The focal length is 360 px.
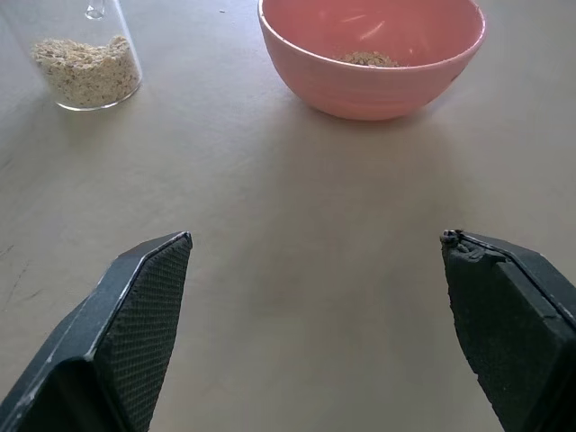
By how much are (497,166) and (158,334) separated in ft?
0.674

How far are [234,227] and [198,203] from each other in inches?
1.01

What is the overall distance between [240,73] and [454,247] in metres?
0.214

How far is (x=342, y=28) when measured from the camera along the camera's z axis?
0.255 meters

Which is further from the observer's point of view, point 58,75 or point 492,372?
point 58,75

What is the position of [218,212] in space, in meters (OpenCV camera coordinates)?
(-0.035, -0.005, 0.185)

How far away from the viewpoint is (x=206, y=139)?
0.217 metres

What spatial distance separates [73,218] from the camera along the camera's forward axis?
0.184 meters

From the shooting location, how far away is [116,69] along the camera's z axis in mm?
226

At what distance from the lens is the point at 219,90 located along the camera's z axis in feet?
0.807

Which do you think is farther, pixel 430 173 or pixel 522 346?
pixel 430 173

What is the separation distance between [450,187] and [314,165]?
7.6 cm

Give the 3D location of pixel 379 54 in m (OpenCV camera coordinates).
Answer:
(0.066, -0.119, 0.251)

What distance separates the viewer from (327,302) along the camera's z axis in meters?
0.152

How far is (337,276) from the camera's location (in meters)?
0.160

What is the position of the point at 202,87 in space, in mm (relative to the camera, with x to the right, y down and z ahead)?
(-58, -94, 247)

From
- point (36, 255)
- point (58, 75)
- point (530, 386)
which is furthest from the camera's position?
point (58, 75)

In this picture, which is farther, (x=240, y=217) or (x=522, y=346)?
(x=240, y=217)

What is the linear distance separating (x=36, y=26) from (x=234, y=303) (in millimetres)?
195

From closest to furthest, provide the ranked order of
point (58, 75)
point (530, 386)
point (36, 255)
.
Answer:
point (530, 386) → point (36, 255) → point (58, 75)

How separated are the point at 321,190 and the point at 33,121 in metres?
0.194

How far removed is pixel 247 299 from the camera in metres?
0.154

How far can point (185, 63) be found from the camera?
265 mm
